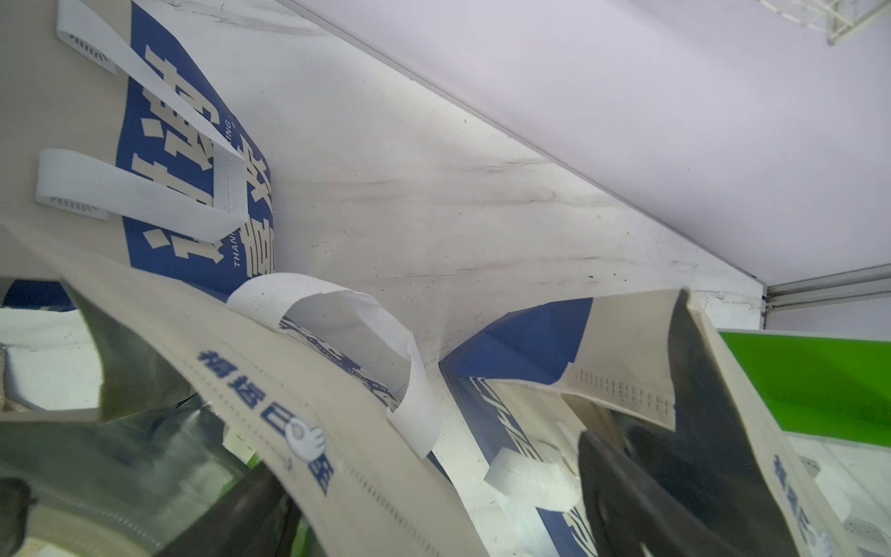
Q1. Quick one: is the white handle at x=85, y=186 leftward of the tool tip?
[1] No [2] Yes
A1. 2

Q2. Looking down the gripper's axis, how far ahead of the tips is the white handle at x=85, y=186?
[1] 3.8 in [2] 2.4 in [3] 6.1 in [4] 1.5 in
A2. 1

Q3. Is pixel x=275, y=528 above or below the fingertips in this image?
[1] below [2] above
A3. 1

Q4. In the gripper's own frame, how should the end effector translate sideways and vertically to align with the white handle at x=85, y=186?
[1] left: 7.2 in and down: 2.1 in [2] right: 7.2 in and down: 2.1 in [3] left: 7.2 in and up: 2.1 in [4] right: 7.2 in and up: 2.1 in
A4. 3

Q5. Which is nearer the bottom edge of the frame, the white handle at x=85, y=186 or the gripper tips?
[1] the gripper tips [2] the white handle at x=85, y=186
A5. 1

